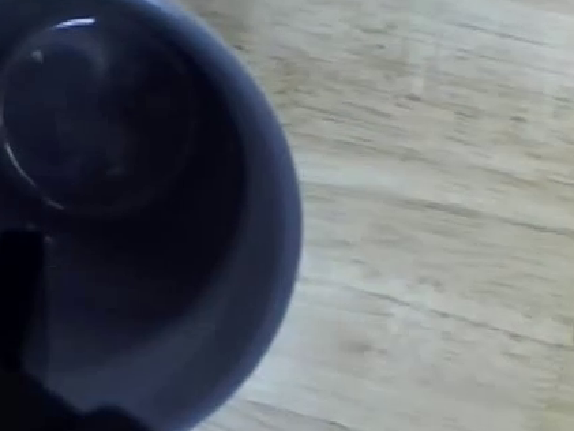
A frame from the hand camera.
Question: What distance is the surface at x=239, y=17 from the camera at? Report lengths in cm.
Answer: Somewhere near 27.9 centimeters.

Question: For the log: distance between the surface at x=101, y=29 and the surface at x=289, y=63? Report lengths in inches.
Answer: Around 2.2 inches, point to point.

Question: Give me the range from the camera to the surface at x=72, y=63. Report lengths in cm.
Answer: Around 26.5 centimeters.

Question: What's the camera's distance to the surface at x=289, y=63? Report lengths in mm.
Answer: The depth is 284 millimeters.

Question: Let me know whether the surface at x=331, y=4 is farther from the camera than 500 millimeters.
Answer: no

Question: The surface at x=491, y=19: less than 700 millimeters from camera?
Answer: yes

